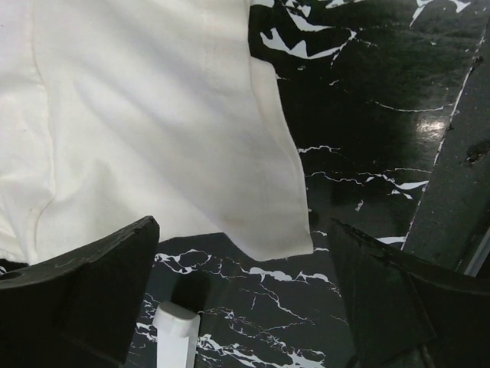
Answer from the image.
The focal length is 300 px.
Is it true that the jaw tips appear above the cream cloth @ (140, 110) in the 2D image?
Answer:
no
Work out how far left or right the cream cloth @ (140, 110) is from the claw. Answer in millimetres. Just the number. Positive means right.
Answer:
-59
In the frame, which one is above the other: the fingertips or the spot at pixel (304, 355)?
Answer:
the fingertips
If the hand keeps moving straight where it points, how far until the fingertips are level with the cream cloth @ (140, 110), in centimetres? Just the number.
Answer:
6
